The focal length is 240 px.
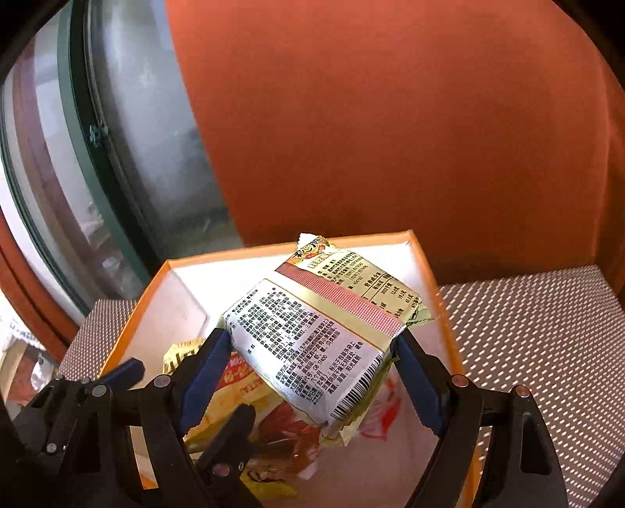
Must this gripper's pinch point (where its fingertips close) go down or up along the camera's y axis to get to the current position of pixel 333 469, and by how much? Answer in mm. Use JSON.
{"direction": "down", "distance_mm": 141}

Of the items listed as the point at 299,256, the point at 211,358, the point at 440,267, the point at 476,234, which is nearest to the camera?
the point at 211,358

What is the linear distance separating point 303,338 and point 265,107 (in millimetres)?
178

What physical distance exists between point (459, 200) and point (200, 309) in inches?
13.64

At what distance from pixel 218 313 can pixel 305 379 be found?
0.264 meters

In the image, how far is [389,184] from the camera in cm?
20.8

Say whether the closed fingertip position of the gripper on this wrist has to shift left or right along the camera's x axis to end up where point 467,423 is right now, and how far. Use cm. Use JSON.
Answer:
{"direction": "right", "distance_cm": 4.3}

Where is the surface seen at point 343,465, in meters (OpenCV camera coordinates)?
(0.029, 0.173, 0.154)

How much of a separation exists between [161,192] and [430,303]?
0.540m

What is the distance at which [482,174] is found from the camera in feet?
0.594

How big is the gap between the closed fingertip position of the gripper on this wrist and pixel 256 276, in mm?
138

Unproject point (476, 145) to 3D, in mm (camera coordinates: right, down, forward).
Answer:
(154, -111, 163)

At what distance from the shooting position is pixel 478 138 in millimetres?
157

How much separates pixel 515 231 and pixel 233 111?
13.19 inches

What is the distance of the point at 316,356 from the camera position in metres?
0.086

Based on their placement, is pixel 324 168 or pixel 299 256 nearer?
pixel 299 256

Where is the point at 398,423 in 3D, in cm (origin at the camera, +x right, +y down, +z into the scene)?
(8.0, 14.3, 17.3)

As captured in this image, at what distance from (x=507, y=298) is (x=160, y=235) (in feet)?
2.346

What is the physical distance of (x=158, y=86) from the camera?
28.5cm

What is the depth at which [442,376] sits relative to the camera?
68 millimetres

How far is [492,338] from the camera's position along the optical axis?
0.688ft

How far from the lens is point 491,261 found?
0.832 ft

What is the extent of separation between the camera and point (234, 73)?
14.2cm

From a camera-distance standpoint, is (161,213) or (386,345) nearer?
(386,345)

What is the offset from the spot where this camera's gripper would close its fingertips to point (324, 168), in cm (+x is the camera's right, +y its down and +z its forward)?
(1.1, -12.4, 7.4)

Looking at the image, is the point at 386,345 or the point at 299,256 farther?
the point at 299,256

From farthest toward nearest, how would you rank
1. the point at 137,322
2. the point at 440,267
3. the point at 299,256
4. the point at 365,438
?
1. the point at 440,267
2. the point at 137,322
3. the point at 365,438
4. the point at 299,256
